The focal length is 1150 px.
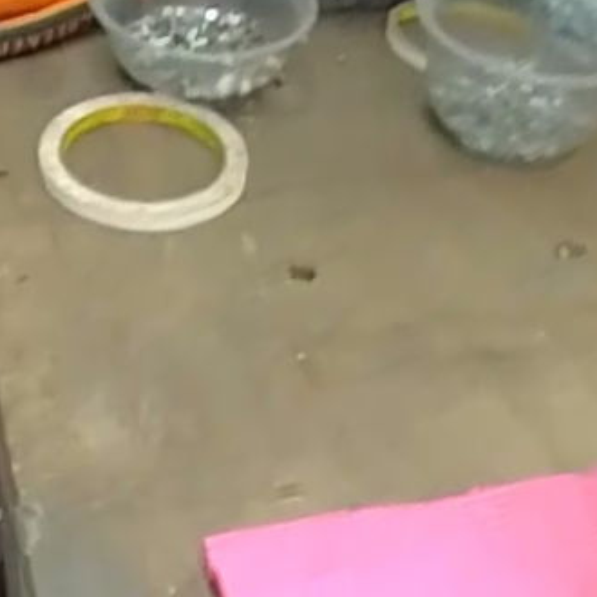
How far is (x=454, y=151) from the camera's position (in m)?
0.589

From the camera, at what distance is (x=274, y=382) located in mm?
454

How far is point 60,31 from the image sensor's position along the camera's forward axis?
1.965 feet

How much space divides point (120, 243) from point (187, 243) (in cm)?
3.0

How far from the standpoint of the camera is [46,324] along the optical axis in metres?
0.465

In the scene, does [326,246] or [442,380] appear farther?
[326,246]

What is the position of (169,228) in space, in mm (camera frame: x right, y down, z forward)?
(-58, -31, 515)

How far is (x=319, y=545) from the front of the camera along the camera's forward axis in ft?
1.277

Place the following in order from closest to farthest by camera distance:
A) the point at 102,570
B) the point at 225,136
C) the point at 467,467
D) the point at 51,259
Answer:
the point at 102,570 < the point at 467,467 < the point at 51,259 < the point at 225,136

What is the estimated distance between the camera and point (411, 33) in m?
0.673

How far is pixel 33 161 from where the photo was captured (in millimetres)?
533

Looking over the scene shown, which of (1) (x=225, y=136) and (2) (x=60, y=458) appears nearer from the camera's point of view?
(2) (x=60, y=458)

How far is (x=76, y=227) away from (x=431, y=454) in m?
0.185

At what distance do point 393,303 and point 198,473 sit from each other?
0.127m

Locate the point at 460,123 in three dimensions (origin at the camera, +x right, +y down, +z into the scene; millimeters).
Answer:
(82, -89, 589)

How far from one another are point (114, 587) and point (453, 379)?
0.547 ft

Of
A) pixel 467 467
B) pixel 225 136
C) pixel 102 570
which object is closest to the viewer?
pixel 102 570

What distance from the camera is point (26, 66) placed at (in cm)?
59.2

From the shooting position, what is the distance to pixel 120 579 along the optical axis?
0.378m

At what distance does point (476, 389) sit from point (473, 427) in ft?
0.066

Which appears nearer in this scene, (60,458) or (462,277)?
(60,458)

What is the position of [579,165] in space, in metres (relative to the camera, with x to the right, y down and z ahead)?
(0.141, -0.067, 0.586)

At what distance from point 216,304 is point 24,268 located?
3.28 inches
